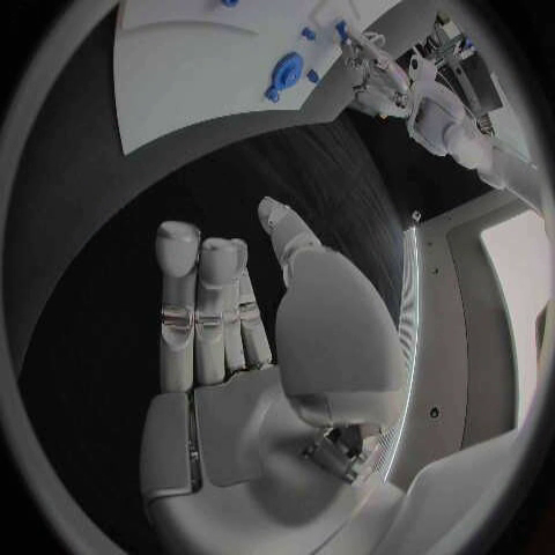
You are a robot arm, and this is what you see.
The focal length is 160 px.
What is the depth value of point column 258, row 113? Approx. 24.5 centimeters
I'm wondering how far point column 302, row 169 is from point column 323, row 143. Approx. 51.7 centimeters
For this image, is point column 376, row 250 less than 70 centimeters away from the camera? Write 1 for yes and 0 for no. 0
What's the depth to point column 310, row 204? Approx. 94.5 centimeters
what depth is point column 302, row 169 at Approx. 95.9 centimeters
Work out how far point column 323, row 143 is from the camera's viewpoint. Approx. 118.4 centimeters
